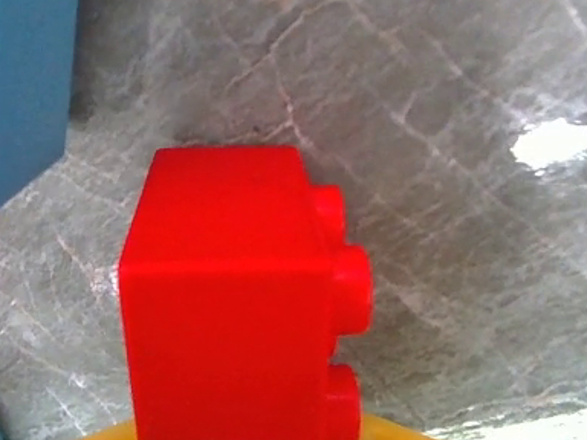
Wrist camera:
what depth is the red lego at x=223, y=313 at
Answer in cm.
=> 5.7
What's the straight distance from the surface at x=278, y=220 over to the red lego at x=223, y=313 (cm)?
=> 1.1
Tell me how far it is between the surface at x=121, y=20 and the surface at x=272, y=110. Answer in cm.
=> 2.3
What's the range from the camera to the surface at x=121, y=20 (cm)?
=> 7.5
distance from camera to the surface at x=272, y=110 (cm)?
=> 7.8
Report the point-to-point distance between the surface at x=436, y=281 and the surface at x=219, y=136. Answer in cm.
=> 3.7
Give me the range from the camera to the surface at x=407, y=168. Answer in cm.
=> 8.0
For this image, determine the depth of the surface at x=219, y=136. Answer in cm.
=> 8.1
